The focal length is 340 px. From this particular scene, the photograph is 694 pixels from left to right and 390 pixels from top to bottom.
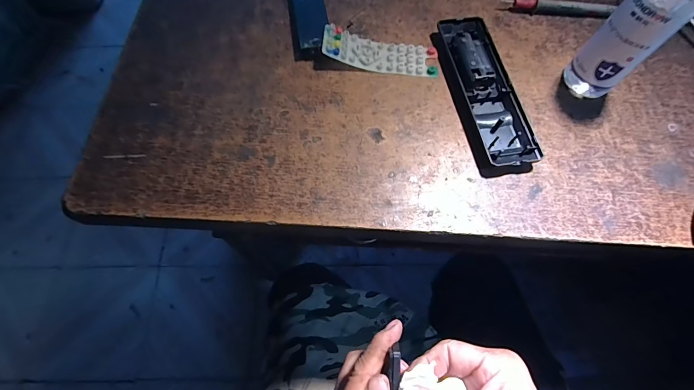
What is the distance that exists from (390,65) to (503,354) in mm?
238

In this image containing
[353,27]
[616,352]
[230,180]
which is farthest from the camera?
[616,352]

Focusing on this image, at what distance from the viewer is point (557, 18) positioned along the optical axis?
0.309 metres

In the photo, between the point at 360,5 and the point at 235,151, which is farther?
the point at 360,5

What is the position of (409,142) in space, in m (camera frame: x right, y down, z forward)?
(0.047, -0.040, 0.251)

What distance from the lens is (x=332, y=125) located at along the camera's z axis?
25.4cm

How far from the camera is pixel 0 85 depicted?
1.169 metres

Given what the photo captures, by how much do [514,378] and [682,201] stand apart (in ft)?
0.574

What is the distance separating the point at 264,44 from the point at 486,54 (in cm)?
18.2

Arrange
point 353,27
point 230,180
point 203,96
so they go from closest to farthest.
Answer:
point 230,180 < point 203,96 < point 353,27

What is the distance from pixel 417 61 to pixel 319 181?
13.5 centimetres

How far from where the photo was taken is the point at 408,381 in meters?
0.233

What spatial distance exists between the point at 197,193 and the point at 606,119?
31.4 cm

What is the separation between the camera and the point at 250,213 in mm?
224

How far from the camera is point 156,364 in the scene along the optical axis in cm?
86.0

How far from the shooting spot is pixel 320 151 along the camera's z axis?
0.802 ft

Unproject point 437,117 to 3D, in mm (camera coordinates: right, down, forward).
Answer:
(71, -61, 261)

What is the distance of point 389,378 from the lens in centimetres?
24.0

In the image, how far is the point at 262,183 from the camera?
0.763 feet

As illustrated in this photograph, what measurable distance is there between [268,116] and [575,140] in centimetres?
23.6

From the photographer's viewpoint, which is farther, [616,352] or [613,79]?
[616,352]

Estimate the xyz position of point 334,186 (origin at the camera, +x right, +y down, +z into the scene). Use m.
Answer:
(-0.009, -0.006, 0.234)
